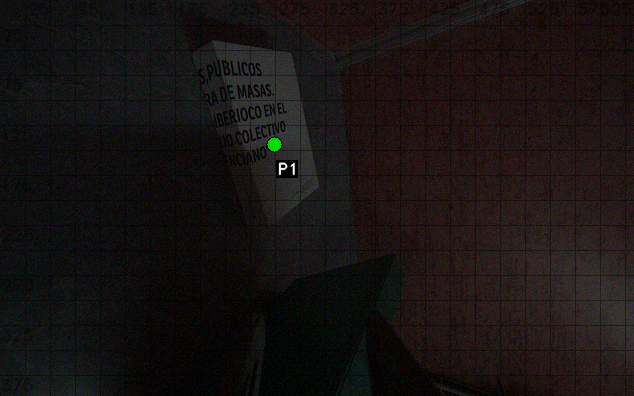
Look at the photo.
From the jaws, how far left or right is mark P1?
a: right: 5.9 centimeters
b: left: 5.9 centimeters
b
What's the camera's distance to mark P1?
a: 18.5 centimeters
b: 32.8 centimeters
b
